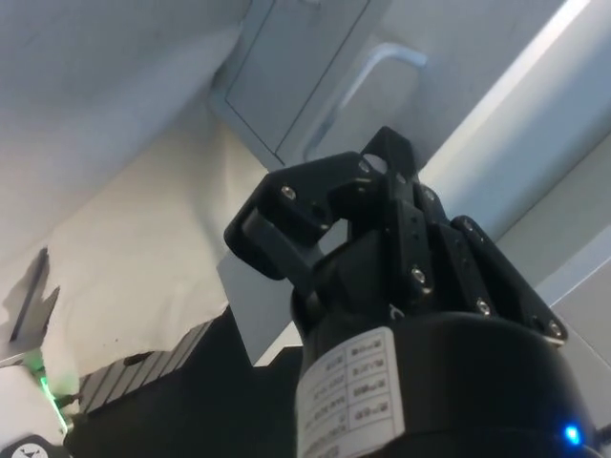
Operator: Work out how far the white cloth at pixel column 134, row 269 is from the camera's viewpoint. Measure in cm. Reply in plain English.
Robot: 72.5 cm or so.
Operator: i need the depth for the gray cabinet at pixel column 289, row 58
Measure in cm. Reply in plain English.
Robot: 48.9 cm from the camera.
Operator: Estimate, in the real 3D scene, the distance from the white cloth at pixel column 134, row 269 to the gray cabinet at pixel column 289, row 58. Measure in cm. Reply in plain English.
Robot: 36.3 cm
